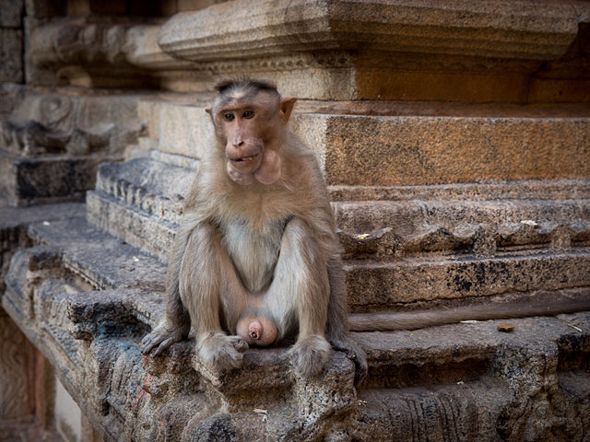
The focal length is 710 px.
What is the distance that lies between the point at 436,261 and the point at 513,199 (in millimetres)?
757

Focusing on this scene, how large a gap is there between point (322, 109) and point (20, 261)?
2692mm

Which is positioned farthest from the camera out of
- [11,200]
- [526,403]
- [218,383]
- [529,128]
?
[11,200]

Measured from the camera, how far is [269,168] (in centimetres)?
280

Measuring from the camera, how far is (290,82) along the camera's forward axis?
13.8 ft

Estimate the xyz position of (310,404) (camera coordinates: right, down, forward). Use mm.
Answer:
(58, 704, 2730)

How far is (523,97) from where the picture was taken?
444 centimetres

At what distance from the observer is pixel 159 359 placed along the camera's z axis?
2988 millimetres

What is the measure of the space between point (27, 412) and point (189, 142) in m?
2.86

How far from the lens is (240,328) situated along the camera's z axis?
2.95 meters

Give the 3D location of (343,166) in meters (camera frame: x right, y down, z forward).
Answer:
(0.25, -0.28, 3.69)

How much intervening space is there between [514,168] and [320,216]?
5.46 feet

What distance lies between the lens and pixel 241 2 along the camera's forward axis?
169 inches

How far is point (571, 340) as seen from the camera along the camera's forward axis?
339 cm

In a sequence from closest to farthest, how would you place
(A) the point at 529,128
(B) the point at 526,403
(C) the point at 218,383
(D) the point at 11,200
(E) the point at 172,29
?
(C) the point at 218,383 → (B) the point at 526,403 → (A) the point at 529,128 → (E) the point at 172,29 → (D) the point at 11,200

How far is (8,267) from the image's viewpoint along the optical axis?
5410mm

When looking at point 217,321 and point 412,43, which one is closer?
point 217,321

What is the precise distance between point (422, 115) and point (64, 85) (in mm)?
4348

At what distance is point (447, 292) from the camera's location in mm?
3652

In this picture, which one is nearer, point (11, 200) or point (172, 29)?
point (172, 29)

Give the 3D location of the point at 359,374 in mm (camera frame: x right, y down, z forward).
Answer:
(260, 613, 2850)

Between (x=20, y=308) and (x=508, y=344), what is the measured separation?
11.2ft
